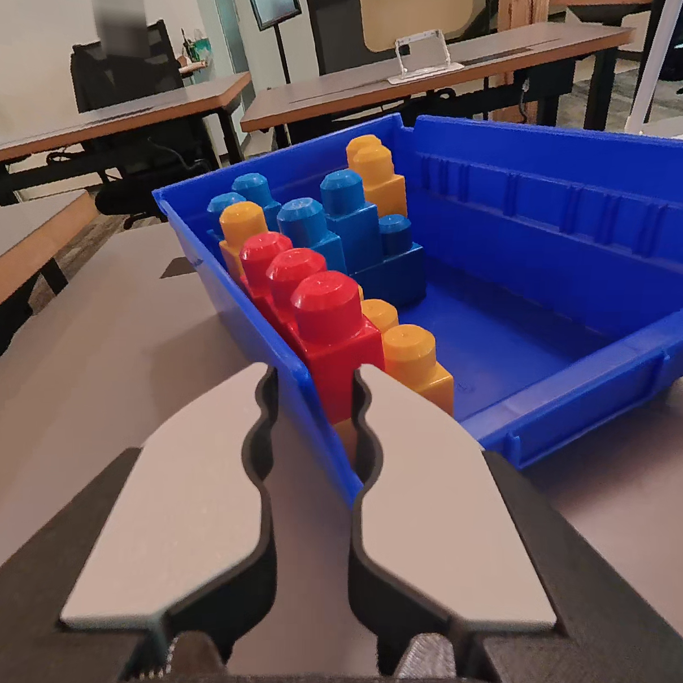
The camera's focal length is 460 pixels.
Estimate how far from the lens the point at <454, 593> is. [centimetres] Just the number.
6.2
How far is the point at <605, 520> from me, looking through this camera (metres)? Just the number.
0.183
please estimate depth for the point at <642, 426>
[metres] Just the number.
0.221
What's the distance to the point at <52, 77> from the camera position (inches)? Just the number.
161.0
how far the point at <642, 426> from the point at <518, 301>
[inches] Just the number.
4.8
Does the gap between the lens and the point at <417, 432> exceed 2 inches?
Yes
